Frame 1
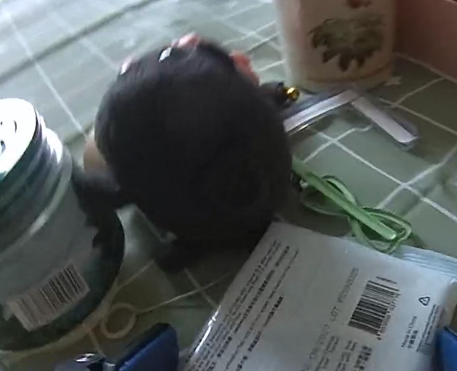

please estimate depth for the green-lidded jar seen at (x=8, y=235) 14.1 cm
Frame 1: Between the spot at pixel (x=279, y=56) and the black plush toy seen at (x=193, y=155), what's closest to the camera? The black plush toy seen at (x=193, y=155)
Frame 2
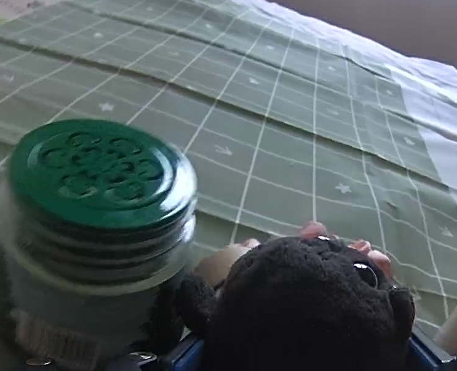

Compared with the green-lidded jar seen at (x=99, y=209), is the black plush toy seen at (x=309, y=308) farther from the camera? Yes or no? No
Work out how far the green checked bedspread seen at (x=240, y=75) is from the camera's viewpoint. 52.1 cm
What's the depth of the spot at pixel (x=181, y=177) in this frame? 15.8 cm
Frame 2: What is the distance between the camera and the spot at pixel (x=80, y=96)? 36.1 cm
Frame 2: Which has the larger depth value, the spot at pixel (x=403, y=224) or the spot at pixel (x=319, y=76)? The spot at pixel (x=319, y=76)
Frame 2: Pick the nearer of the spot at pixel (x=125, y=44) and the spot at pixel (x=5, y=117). The spot at pixel (x=5, y=117)
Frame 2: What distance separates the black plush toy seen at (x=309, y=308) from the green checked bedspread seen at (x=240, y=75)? 44.3 cm
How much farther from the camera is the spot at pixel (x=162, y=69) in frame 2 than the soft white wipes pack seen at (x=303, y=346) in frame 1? 32.7 cm
